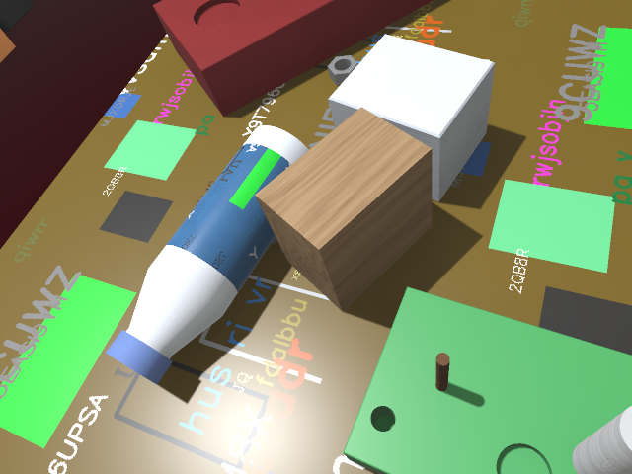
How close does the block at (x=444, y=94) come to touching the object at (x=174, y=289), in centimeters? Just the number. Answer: 2
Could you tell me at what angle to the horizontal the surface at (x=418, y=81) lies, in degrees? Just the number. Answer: 0
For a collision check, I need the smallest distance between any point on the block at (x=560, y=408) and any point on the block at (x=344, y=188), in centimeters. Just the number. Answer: 2
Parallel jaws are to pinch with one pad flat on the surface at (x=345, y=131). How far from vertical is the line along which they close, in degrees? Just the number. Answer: 0
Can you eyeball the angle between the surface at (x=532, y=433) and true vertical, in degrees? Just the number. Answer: 90
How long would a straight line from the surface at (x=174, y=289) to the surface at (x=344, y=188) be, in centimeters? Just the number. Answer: 10
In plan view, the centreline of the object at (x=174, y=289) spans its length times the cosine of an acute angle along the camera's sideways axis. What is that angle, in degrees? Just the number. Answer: 60
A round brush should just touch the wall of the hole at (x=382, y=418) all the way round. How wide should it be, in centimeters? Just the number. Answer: 1
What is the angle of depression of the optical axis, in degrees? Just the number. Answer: 56
